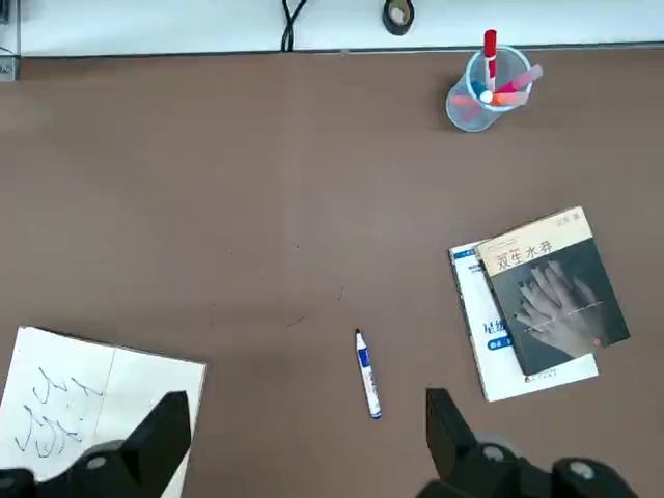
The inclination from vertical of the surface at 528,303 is 87°.
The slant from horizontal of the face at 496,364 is 2°.
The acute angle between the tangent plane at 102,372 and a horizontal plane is 6°.
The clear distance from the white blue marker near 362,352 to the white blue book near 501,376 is 152 mm.
